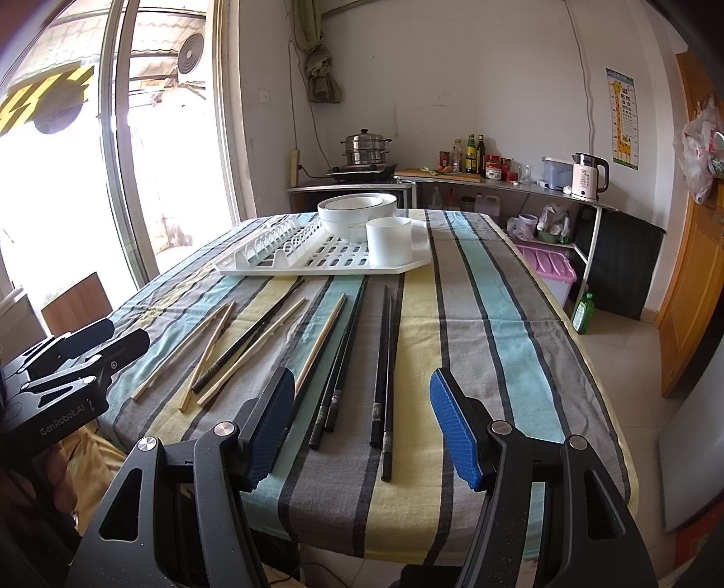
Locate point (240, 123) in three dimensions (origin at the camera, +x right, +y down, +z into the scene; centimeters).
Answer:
(-60.3, -90.8, 109.7)

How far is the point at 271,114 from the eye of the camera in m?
1.22

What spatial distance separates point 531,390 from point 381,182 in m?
1.33

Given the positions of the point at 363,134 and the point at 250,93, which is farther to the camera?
the point at 363,134

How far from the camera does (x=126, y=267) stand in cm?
86.3

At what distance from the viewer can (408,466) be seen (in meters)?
0.16

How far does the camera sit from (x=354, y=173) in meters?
1.36

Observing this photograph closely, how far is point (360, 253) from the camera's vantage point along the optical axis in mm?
471

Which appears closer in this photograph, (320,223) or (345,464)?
(345,464)

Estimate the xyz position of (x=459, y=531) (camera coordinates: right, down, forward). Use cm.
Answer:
(6.0, 13.8, 11.8)

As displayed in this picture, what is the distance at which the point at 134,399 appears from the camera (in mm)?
206

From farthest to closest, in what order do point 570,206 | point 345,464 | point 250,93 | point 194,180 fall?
point 194,180 > point 570,206 > point 250,93 > point 345,464

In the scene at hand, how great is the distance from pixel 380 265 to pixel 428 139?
1516 mm

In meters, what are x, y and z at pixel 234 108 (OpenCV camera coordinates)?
(-0.641, -0.993, 1.056)

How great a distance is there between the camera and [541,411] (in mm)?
182

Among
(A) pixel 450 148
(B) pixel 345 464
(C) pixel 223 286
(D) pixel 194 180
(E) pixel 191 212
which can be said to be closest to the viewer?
(B) pixel 345 464

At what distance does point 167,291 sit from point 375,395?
1.422 ft

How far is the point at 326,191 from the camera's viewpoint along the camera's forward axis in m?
1.58

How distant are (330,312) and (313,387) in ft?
0.39

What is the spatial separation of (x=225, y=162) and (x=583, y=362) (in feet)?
5.14

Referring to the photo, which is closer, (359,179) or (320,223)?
(320,223)

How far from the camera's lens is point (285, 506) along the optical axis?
5.51 inches

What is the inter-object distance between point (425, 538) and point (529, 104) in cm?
193.7
